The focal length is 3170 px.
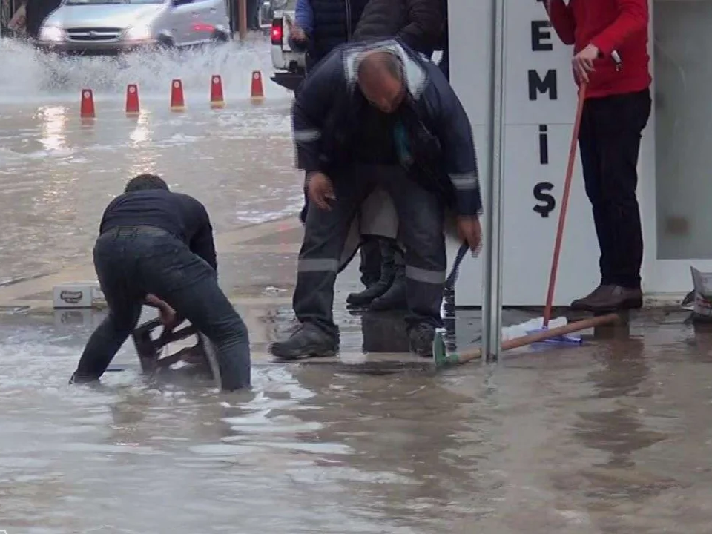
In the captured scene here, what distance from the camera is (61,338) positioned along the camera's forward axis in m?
15.2

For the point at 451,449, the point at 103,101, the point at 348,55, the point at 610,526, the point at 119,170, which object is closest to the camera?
the point at 610,526

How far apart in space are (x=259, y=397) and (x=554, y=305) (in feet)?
11.4

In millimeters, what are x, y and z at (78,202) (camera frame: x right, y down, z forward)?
(-2219, -518, 25275)

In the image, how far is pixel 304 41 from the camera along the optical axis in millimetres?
17063

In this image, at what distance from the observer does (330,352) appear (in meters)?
14.0

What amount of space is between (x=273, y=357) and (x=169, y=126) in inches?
959

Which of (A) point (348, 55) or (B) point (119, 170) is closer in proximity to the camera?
(A) point (348, 55)

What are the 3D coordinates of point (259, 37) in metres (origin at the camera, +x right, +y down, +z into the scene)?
(-1.80, -4.29, 59.17)

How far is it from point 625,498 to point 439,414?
2.22m

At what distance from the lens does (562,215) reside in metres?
14.7

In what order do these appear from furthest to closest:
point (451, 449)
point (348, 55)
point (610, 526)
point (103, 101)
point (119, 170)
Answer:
point (103, 101) > point (119, 170) > point (348, 55) > point (451, 449) > point (610, 526)

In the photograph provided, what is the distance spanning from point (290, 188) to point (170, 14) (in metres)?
24.5

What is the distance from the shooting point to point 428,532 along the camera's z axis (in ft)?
29.9

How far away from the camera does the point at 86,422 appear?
11.8 metres

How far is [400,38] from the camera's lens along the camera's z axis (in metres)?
15.6

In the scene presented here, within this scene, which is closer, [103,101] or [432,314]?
[432,314]

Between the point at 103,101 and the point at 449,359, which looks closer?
the point at 449,359

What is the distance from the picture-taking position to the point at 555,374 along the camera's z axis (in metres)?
13.0

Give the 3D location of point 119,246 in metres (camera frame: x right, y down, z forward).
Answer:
(-0.94, -0.08, 12.55)

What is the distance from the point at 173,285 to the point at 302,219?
349 cm

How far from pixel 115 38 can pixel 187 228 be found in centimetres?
3786

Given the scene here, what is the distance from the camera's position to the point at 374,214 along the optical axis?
558 inches
